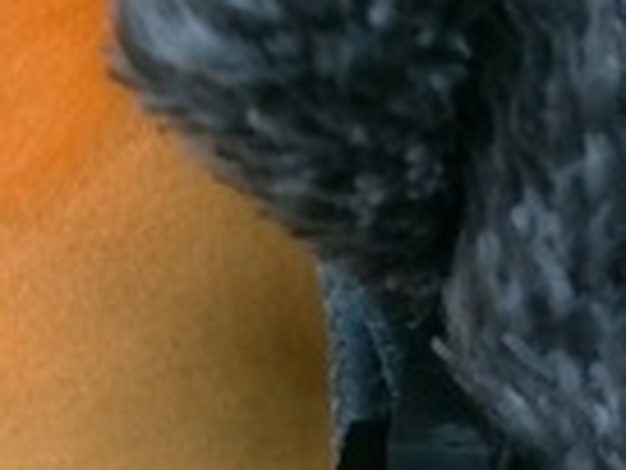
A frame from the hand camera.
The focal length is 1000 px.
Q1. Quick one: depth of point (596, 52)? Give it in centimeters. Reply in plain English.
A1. Point (596, 52) sits 7.0 cm from the camera.

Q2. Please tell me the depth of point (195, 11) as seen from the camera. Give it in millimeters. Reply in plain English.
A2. Point (195, 11) has a depth from the camera of 72 mm.

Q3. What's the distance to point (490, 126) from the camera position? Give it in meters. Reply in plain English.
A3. In camera coordinates, point (490, 126) has a depth of 0.077 m.

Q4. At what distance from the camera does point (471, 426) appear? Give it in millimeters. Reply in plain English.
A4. Measured from the camera, point (471, 426) is 77 mm away.

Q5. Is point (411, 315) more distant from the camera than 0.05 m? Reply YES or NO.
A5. YES.

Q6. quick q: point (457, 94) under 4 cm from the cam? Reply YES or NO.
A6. NO.

